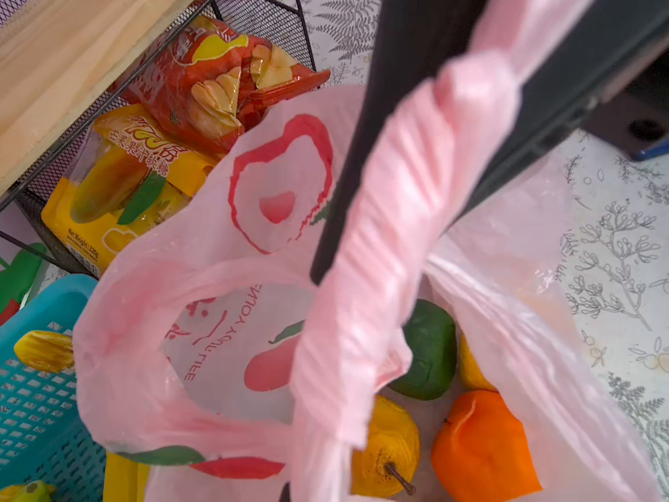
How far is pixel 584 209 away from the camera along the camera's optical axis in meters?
0.334

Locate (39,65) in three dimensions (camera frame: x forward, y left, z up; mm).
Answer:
(275, 223, 130)

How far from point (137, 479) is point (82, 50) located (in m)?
0.300

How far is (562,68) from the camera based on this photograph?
0.060 metres

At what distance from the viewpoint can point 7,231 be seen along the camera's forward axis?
1.328ft

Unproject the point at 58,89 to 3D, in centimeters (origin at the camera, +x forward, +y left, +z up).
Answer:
(26.0, 19.8, 10.7)

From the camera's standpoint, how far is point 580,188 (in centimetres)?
34.2

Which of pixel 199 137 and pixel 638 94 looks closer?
pixel 638 94

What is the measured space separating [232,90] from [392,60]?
27.3cm

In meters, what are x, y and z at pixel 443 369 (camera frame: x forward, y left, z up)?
(0.266, -0.077, -0.081)

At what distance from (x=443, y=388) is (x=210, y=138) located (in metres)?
0.261

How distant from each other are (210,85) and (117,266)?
223 millimetres

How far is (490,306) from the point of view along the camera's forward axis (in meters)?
0.102

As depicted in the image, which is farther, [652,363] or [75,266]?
[75,266]

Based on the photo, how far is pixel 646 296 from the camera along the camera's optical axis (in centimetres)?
29.7

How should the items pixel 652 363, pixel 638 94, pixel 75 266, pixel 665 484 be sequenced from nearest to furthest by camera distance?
1. pixel 638 94
2. pixel 665 484
3. pixel 652 363
4. pixel 75 266

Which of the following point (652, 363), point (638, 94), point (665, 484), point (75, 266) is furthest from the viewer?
point (75, 266)

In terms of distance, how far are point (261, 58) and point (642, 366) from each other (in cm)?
37.1

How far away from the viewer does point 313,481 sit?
58 millimetres

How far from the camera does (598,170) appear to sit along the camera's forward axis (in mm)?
346

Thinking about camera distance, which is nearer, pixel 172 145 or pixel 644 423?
pixel 644 423

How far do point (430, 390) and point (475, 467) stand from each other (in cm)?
5.7

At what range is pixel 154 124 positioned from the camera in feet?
1.135
